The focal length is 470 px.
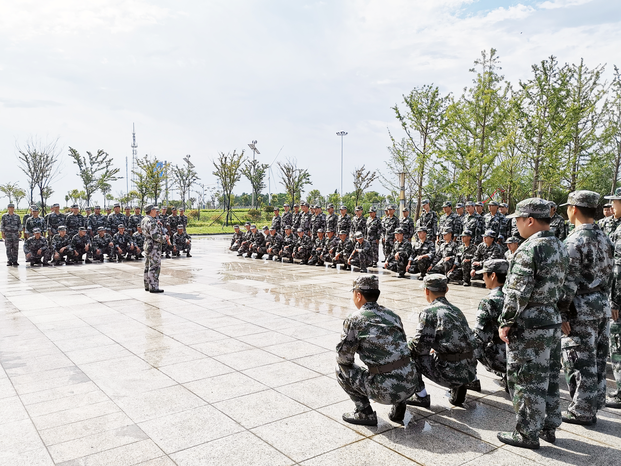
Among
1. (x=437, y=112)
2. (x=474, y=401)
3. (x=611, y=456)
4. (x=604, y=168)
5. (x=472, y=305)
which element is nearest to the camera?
(x=611, y=456)

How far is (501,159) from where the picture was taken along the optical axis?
26.3 metres

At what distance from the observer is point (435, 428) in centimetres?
379

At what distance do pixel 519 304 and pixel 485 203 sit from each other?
690 inches

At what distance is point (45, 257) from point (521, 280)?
15.6 m

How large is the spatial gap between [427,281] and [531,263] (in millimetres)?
1066

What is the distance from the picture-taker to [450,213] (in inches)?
490

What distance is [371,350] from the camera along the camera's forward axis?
12.2ft

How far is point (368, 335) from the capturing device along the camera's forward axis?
12.1ft

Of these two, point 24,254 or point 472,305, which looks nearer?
point 472,305

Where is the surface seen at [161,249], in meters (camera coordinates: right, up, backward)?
(-3.78, -0.41, -12.02)

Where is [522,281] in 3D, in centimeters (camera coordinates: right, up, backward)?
(151, -35, -338)

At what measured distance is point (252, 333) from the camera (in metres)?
6.70

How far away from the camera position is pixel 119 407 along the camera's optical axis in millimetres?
4250

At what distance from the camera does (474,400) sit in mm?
4387

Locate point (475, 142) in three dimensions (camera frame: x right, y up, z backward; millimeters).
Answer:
(8023, 4425, -23078)

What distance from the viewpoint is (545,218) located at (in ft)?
11.5

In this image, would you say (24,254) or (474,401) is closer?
(474,401)

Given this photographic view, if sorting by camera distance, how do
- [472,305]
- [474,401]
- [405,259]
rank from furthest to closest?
[405,259] → [472,305] → [474,401]

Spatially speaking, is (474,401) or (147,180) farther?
(147,180)

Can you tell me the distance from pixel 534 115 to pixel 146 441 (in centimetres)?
2285

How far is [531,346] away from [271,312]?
205 inches

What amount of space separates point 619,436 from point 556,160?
21.0m
